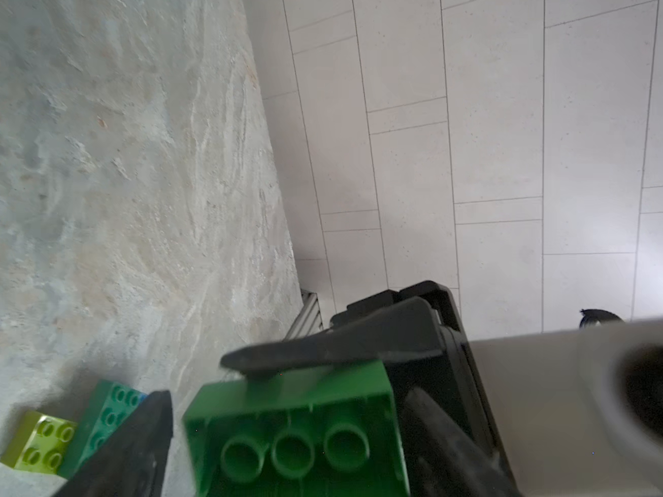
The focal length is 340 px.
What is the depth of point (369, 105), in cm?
62.3
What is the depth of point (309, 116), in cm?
66.8
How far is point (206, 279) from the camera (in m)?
0.43
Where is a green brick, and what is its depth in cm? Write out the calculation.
Position in the image: (44, 434)
Endpoints: (15, 433), (65, 454)
Apparent size = sqrt((65 - 15)^2 + (454 - 433)^2) = 54 px
Real size ≈ 3.8 cm
Distance from the camera = focal length * real size / apparent size = 340 * 3.8 / 54 = 23.9 cm
